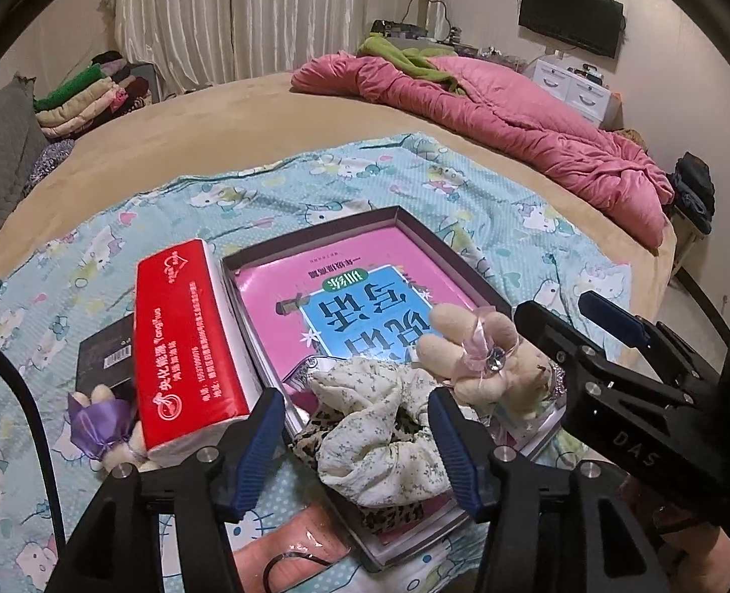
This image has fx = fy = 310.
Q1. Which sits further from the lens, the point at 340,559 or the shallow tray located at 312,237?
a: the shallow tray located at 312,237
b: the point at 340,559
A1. a

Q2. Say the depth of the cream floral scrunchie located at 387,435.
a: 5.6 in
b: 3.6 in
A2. a

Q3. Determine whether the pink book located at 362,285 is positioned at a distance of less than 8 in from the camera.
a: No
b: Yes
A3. a

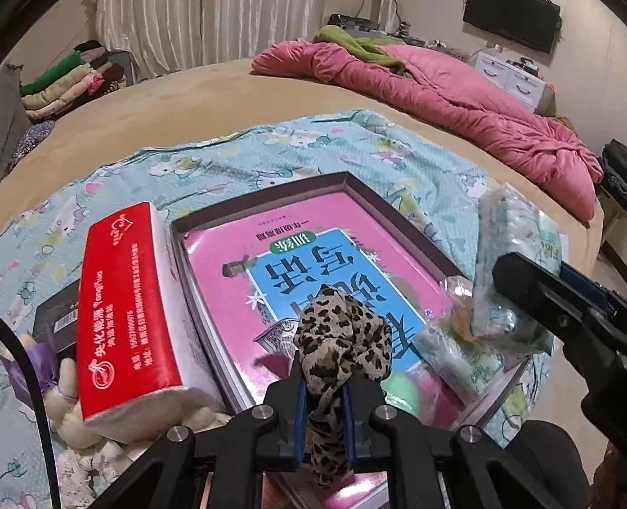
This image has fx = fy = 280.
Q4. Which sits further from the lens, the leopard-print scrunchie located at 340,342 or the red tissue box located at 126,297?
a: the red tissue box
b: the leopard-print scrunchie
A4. a

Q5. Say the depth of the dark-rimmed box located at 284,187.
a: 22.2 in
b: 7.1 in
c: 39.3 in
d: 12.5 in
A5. d

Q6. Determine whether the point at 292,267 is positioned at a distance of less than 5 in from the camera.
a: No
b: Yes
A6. a

